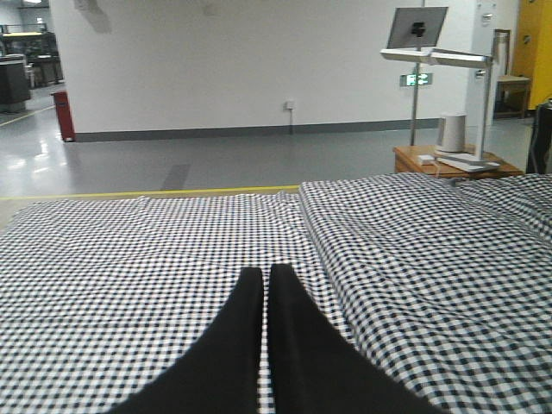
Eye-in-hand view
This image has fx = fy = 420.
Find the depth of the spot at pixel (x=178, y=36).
Roughly 428.7 centimetres.
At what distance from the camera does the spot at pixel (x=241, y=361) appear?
About 7.3 centimetres.
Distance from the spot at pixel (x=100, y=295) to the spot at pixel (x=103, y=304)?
It's about 3.6 centimetres.
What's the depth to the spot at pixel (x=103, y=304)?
The spot at pixel (x=103, y=304) sits about 94.3 centimetres away.
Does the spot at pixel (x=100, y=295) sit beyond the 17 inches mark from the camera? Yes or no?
yes
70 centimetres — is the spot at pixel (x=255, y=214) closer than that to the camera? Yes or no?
no
